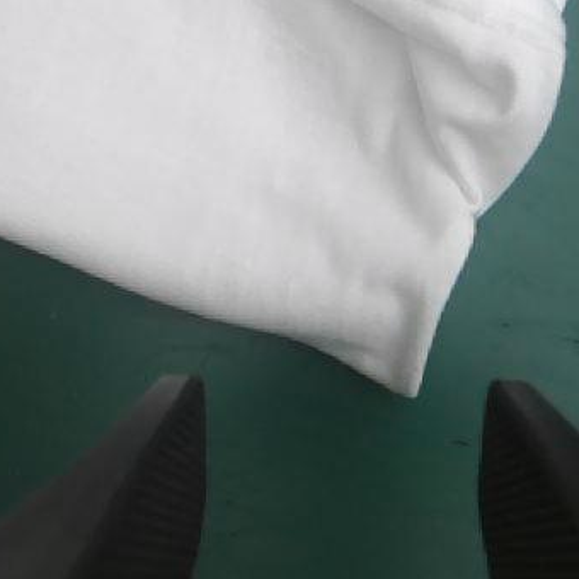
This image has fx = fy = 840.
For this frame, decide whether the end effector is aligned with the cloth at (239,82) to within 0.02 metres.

No

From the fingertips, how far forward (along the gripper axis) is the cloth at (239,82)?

Roughly 5.2 inches ahead of the tips.

